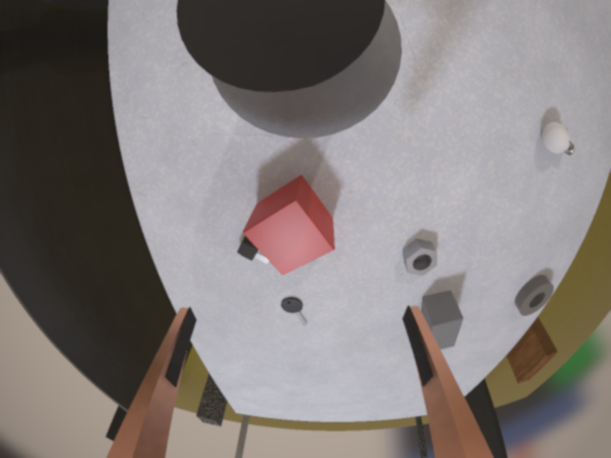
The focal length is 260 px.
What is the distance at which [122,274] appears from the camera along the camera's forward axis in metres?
0.45

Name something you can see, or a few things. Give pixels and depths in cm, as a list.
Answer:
- key (293, 307): 29.8 cm
- nut (422, 262): 24.8 cm
- bulb (557, 138): 14.5 cm
- bottle (295, 59): 3.0 cm
- block (442, 318): 24.7 cm
- plug (250, 251): 24.3 cm

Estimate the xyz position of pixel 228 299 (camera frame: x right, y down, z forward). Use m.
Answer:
(-0.095, 0.087, 0.304)

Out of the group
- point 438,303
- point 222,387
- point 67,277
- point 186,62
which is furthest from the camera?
point 222,387

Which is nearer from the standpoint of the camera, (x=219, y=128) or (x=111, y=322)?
(x=219, y=128)

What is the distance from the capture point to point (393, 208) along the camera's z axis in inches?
8.89

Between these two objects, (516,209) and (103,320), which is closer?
(516,209)

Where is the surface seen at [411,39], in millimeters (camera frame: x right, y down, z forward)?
(81, -144, 148)

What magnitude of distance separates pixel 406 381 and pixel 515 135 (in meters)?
0.44

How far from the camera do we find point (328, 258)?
25.9cm

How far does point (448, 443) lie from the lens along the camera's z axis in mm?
61

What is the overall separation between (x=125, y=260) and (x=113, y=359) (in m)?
0.22

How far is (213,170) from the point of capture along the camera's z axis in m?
0.22

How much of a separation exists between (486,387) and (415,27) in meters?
2.01

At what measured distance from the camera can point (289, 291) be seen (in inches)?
11.35

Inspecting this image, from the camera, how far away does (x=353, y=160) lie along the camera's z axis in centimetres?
20.6

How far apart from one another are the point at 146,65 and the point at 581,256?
9.220 ft

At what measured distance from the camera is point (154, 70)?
0.17m
